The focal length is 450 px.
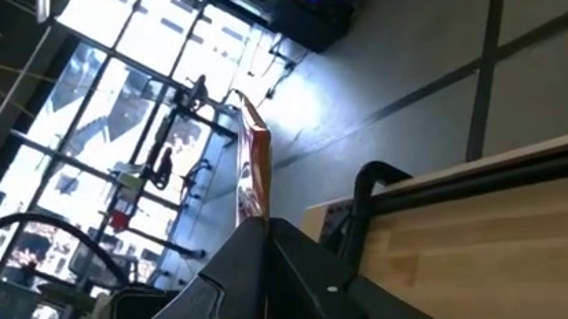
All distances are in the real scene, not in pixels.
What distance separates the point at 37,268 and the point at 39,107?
1.415 m

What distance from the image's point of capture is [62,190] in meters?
3.733

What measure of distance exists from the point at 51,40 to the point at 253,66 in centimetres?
190.5

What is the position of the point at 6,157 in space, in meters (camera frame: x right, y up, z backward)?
(-2.415, 0.019, -3.616)

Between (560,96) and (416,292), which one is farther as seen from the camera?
(560,96)

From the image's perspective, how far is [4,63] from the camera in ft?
12.207

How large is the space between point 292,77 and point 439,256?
3.741 m

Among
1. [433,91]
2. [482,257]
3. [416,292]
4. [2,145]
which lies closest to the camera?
[482,257]

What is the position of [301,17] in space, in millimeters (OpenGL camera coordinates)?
(123, 1068, -3404)

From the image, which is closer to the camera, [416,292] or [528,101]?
[416,292]

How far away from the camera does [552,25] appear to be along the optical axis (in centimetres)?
169.6

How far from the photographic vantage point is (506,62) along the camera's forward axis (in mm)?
1816

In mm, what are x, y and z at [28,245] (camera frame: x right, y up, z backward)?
(-2112, -711, -3451)

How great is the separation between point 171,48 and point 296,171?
2.034 metres

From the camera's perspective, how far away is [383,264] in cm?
55.4

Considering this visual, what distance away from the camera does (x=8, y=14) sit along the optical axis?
12.473 feet

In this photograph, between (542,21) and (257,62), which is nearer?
(542,21)

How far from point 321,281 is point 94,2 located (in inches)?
184.17

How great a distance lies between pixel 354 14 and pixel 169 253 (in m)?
2.487

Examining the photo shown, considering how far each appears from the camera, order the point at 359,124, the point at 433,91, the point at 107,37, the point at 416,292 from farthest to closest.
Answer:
the point at 107,37 > the point at 359,124 > the point at 433,91 > the point at 416,292

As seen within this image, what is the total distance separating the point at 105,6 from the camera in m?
4.129

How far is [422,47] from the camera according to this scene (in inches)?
94.02

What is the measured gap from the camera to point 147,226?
3827 millimetres
